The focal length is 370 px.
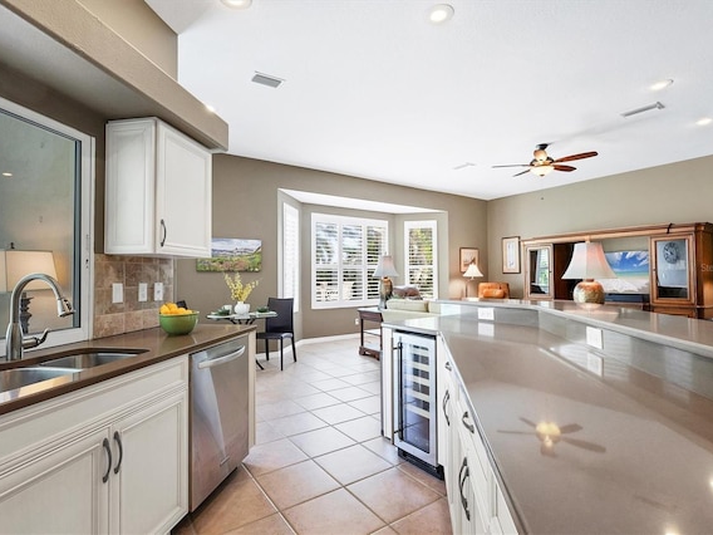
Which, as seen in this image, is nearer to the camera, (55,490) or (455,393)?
(55,490)

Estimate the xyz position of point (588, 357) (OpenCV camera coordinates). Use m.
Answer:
(0.99, 0.38, 1.63)

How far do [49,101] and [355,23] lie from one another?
6.18 feet

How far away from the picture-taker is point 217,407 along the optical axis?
2015 mm

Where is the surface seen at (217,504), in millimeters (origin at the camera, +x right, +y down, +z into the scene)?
(-751, 1277, 1984)

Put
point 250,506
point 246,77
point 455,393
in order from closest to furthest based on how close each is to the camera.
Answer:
point 455,393 → point 250,506 → point 246,77

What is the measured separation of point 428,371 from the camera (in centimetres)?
229

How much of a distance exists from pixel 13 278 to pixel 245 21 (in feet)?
6.85

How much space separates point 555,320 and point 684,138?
4391mm

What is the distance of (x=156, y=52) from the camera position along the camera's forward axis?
2366 millimetres

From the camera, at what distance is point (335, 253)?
286 inches

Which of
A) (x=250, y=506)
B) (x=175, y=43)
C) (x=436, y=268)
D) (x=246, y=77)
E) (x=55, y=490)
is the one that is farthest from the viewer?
(x=436, y=268)

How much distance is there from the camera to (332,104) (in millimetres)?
3773

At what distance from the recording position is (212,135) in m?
2.50

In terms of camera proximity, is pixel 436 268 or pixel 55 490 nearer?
pixel 55 490

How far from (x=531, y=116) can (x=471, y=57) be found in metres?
1.51

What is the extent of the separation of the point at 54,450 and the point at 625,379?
6.11 feet

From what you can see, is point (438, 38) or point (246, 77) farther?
point (246, 77)

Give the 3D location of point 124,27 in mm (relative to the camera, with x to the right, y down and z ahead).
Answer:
(-1313, -1361, 2062)

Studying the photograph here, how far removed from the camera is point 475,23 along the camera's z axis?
257 centimetres

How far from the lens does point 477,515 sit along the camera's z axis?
1.08 m

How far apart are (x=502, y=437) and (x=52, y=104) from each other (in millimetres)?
2412

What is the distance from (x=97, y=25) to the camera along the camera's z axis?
1.57 meters
